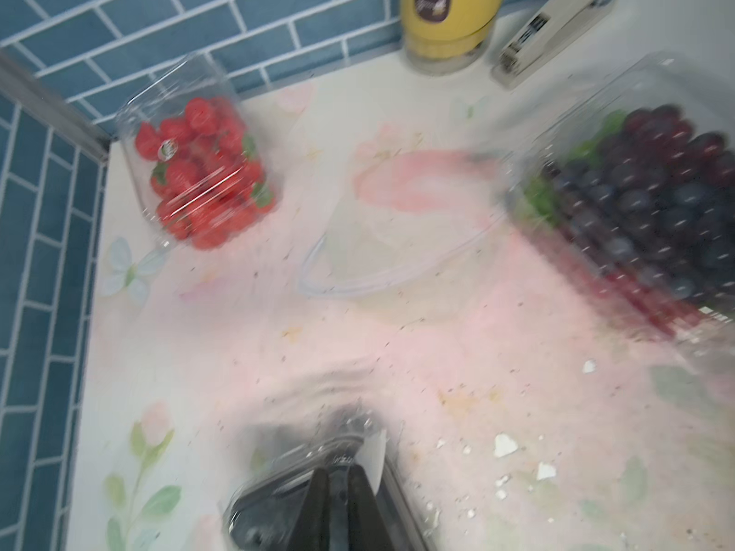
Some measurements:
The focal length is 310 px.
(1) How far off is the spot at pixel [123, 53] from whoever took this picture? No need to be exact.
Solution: That's 37cm.
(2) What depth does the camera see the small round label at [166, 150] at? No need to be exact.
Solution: Around 35cm.
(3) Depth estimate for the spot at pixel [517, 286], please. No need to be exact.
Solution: Depth: 32cm.
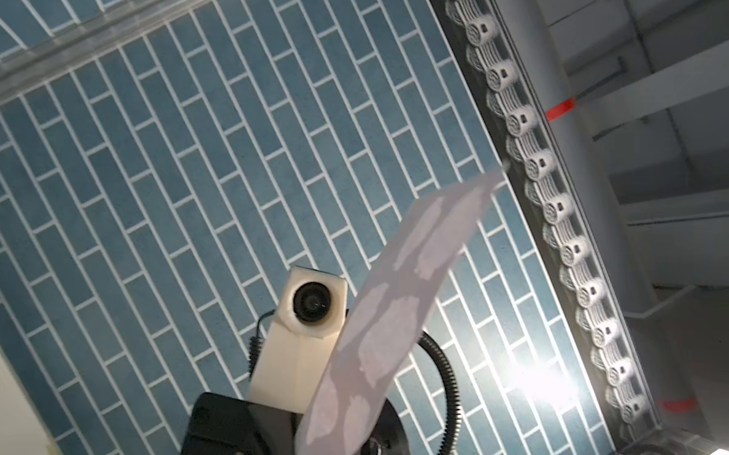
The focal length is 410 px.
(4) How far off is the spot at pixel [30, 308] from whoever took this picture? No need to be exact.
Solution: That's 53cm.
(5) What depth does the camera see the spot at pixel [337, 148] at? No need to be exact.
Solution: Around 71cm.
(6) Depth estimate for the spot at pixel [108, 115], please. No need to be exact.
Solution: Depth: 59cm.
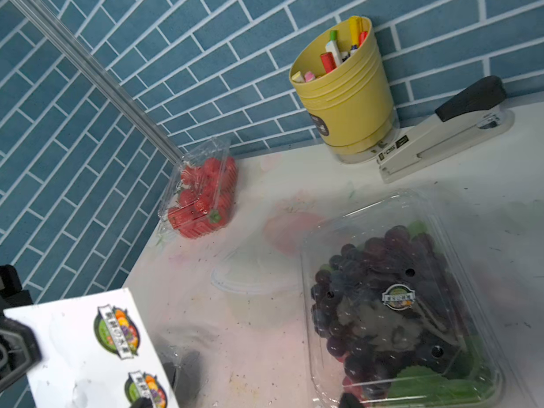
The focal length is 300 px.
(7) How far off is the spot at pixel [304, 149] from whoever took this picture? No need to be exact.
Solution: That's 61cm.
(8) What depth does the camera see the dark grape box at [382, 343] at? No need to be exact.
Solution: Around 25cm.
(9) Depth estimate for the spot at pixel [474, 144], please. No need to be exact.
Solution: Depth: 42cm.
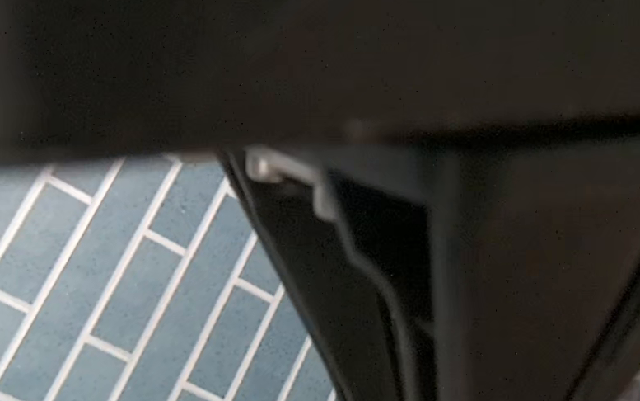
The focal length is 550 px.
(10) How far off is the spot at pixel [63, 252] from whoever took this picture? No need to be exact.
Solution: That's 47cm.
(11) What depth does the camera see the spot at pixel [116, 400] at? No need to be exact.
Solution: Around 46cm.
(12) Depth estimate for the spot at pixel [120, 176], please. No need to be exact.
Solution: Depth: 49cm.
